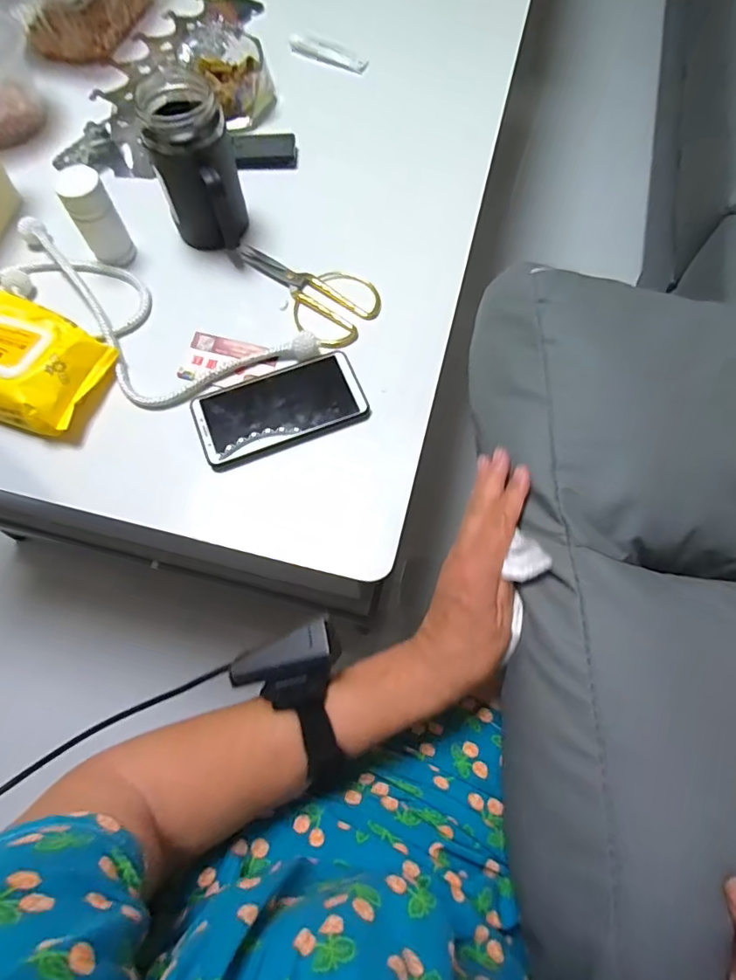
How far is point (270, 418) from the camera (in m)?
0.48
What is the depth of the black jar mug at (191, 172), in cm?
50.3
